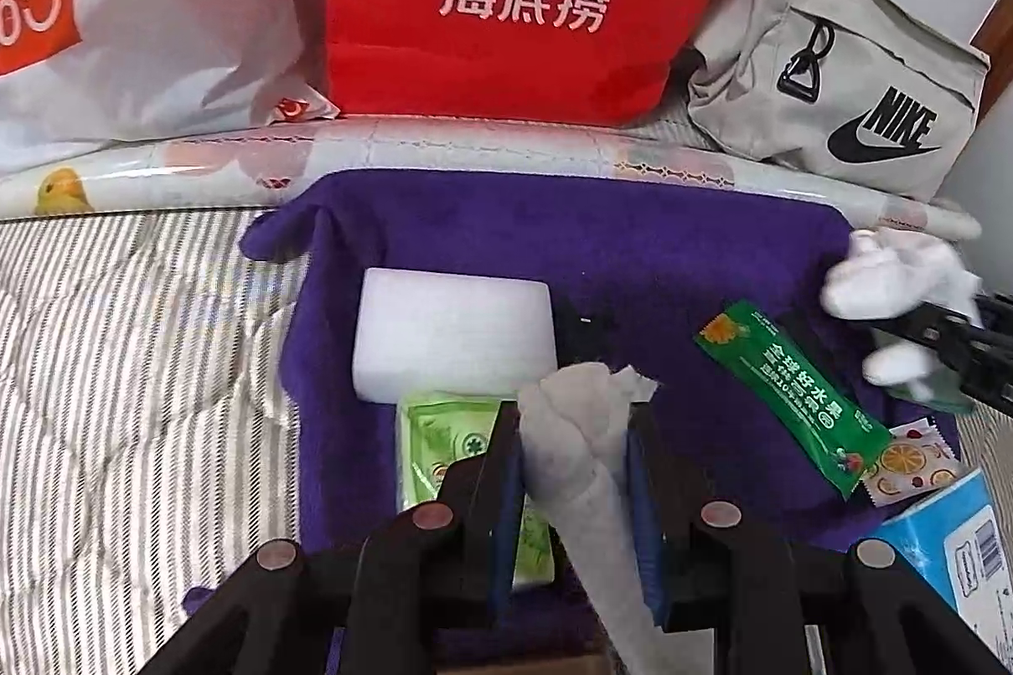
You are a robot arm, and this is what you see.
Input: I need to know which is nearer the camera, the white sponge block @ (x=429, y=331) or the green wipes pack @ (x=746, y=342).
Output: white sponge block
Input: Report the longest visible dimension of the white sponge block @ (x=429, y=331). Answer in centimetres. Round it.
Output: 8
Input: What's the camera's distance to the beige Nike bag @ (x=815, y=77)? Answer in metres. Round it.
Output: 0.32
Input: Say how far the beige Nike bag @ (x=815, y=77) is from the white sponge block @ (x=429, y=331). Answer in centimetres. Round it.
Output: 31
